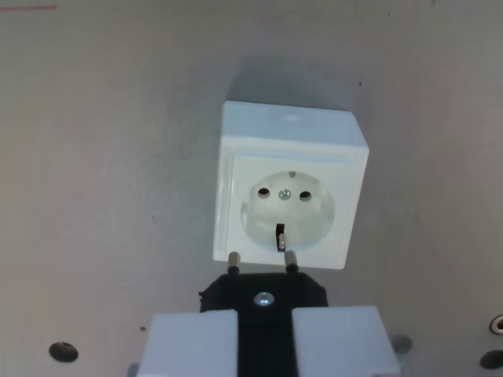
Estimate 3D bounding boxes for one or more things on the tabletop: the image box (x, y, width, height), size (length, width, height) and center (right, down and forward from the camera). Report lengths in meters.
- white power socket: [213, 101, 156, 168], [0.060, 0.059, 0.052], [0.015, -0.004, 0.221] m

